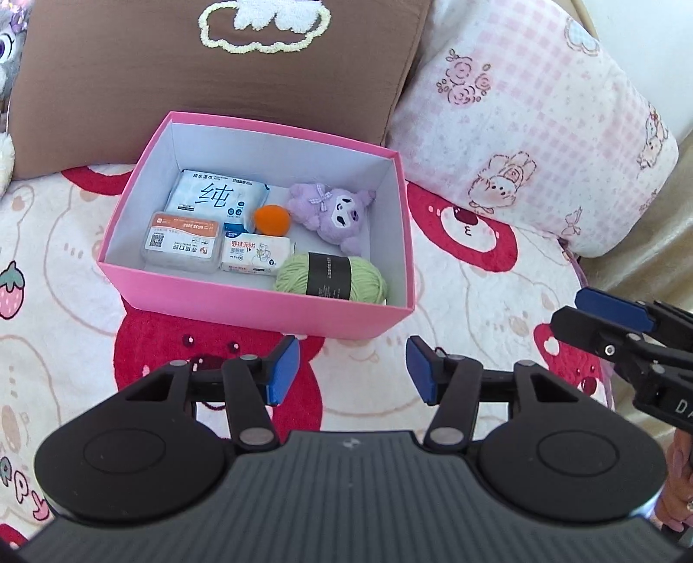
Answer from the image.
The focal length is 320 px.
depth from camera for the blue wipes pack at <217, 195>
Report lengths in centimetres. The depth is 37.5 cm.
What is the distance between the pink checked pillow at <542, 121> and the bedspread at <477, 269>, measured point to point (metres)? Roughly 0.257 m in a straight line.
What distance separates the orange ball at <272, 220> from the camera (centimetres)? Roughly 36.8 cm.
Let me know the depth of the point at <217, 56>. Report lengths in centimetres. Somewhere near 29.6 cm.
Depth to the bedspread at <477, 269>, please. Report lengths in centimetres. I'd say 47.2 cm.
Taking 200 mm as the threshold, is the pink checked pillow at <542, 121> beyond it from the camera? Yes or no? yes
